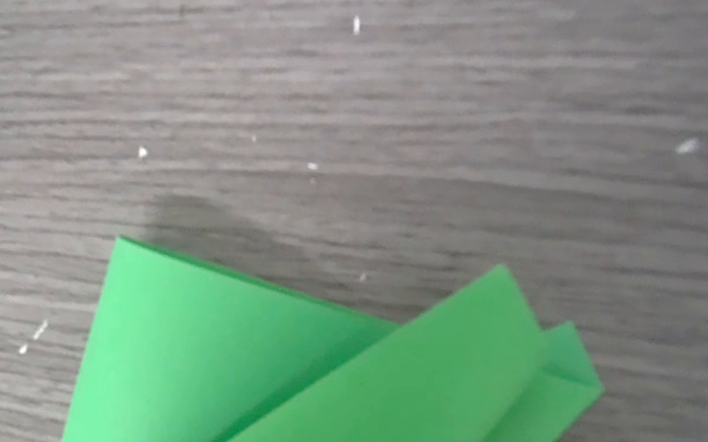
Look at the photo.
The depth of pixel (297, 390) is 9.5 centimetres.
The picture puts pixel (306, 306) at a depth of 9.7 centimetres.
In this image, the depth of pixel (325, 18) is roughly 10.6 centimetres.
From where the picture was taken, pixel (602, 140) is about 10.0 centimetres away.
